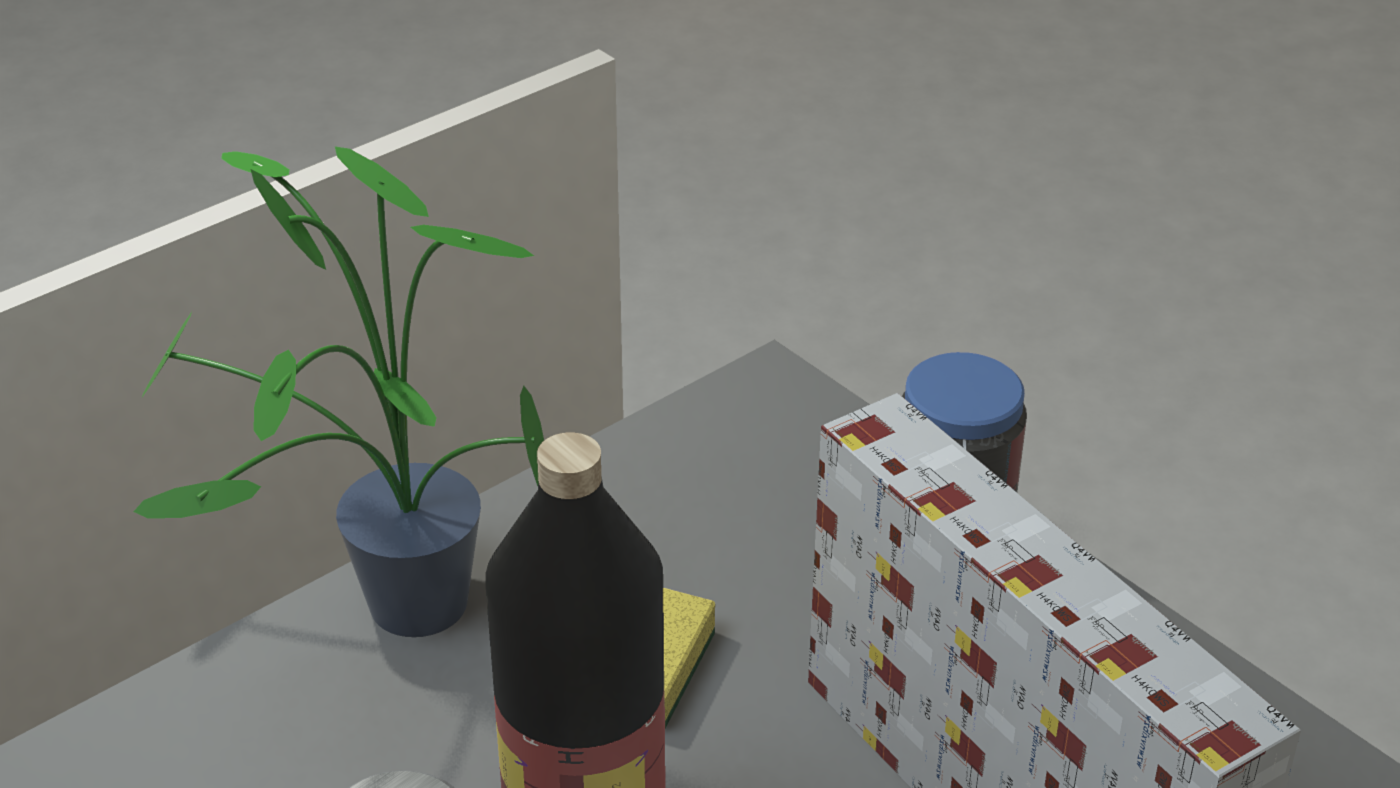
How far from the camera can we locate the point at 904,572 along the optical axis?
117.2 cm

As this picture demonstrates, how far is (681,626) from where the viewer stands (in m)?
1.318

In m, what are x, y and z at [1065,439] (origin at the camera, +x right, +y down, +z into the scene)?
(0.430, 0.054, 2.520)

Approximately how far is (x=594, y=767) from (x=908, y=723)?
0.228m

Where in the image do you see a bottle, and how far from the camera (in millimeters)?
(577, 634), 1022 millimeters

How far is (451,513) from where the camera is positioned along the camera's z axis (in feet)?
4.337

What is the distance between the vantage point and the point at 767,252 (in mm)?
2822

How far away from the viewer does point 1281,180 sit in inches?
116.76

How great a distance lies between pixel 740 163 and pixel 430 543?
1758mm

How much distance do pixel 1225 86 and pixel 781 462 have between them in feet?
6.225

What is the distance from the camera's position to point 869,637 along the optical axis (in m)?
1.232

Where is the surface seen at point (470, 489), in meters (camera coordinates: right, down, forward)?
(-0.144, 0.060, 1.340)

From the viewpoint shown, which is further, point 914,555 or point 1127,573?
point 1127,573

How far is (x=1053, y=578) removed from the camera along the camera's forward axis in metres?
1.096

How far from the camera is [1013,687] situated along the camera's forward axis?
1117 mm

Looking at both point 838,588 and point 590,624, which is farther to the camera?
point 838,588

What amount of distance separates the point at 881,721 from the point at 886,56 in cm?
210.7

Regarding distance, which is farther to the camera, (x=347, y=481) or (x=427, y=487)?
(x=347, y=481)
